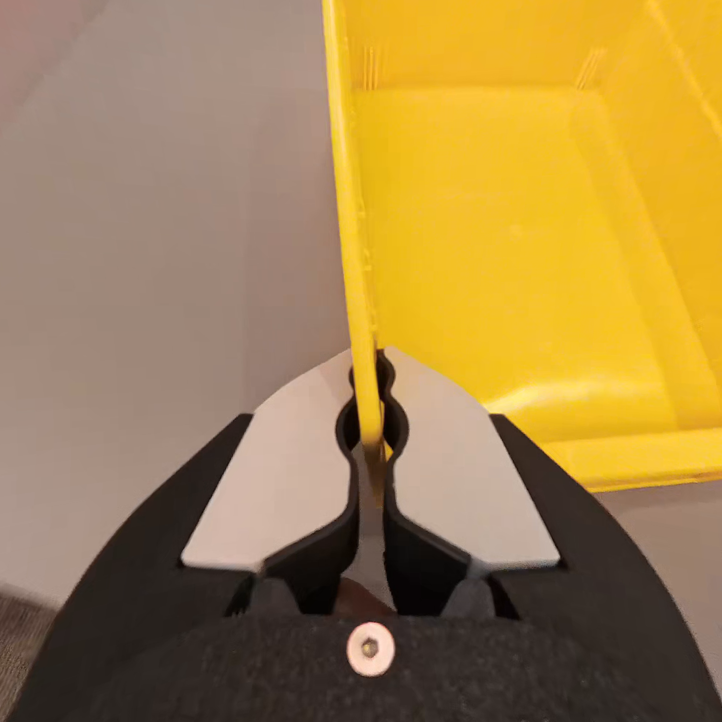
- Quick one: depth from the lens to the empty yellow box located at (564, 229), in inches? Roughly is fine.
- approx. 9 in
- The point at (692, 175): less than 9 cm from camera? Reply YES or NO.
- NO
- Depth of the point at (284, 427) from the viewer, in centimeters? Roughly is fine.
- approx. 9 cm
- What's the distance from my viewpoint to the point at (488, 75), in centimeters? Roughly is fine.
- approx. 28 cm
